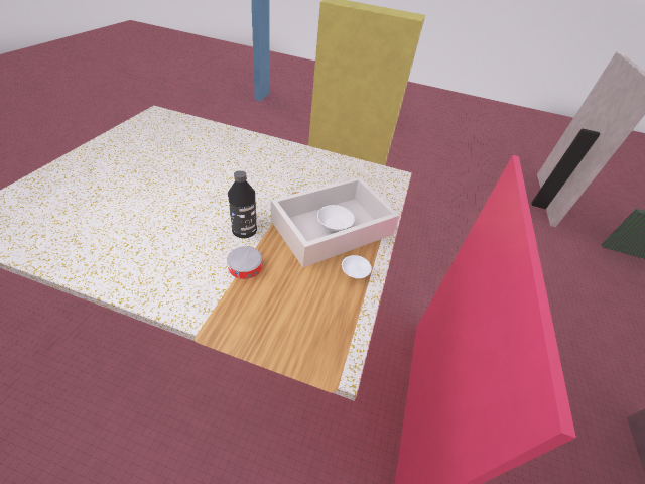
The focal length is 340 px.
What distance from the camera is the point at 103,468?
4.144ft

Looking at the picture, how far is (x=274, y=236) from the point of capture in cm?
94.0

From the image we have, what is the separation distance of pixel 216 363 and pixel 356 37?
1.867 m

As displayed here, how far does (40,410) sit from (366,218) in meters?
1.523

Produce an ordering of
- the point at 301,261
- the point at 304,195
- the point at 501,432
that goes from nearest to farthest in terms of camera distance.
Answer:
the point at 501,432, the point at 301,261, the point at 304,195

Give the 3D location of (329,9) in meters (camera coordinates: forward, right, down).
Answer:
(1.845, 0.036, -1.265)

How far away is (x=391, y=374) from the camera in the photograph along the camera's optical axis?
1.639m

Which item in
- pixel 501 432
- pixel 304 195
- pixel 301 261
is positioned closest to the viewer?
pixel 501 432

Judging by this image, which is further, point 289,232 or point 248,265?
point 289,232

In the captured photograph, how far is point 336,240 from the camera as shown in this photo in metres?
0.866

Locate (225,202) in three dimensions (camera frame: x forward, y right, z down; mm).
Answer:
(1023, -294, -120)

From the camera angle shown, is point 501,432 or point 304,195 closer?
point 501,432

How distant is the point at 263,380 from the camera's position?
1555 millimetres

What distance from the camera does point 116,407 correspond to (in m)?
1.412

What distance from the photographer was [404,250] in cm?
226.2

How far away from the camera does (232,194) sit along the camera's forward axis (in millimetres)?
833

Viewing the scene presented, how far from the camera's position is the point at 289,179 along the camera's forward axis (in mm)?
1140

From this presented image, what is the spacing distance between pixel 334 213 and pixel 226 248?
0.330m

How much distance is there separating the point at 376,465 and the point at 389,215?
106.0cm

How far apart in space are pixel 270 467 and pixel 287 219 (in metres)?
1.039

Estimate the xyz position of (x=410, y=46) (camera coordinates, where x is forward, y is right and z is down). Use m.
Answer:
(1.839, 0.479, -1.059)

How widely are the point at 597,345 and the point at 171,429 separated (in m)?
2.206
